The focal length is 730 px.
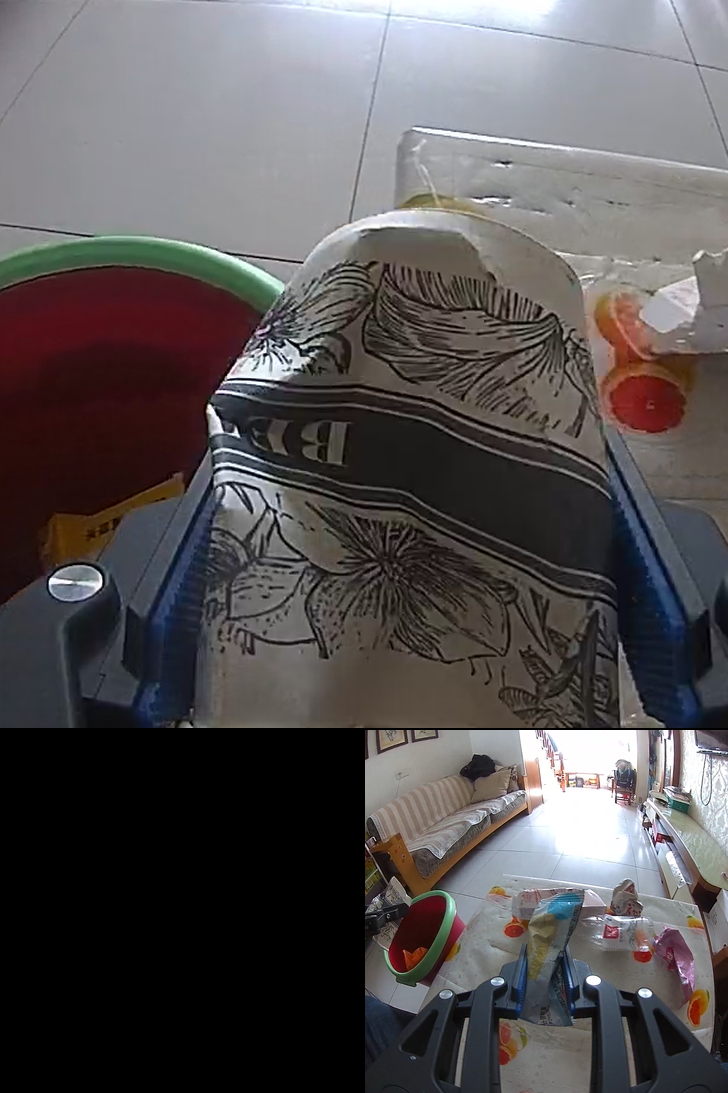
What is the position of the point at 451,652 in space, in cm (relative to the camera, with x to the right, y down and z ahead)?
(1.0, 3.5, 8.3)

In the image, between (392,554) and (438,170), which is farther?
(438,170)

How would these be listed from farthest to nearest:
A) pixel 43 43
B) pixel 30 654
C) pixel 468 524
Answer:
pixel 43 43, pixel 468 524, pixel 30 654

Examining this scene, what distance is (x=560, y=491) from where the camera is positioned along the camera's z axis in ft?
0.30

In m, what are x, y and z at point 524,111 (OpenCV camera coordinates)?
(0.254, -0.397, 1.087)

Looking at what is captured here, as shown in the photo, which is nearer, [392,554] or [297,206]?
[392,554]

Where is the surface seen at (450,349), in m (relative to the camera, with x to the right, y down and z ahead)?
(0.012, -0.002, 0.099)

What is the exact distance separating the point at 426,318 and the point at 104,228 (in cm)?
90.7

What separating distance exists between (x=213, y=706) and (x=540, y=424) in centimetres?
5.6

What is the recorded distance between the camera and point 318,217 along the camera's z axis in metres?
0.94

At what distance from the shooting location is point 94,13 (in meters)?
1.19

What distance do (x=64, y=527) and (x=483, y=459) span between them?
32.6 cm

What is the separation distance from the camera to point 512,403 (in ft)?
0.32

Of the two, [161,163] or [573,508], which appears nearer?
[573,508]

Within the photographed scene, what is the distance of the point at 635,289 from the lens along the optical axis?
341mm

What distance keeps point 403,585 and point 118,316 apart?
0.873 feet

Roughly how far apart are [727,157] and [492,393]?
46.23 inches

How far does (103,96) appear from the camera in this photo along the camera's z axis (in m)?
1.06

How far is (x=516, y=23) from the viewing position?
1232mm

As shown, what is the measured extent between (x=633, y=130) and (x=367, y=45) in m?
0.47

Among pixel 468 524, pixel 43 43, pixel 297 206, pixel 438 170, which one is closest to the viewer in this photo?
pixel 468 524

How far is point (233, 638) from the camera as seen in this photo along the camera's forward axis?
0.08 metres

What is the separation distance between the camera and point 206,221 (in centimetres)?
93.6
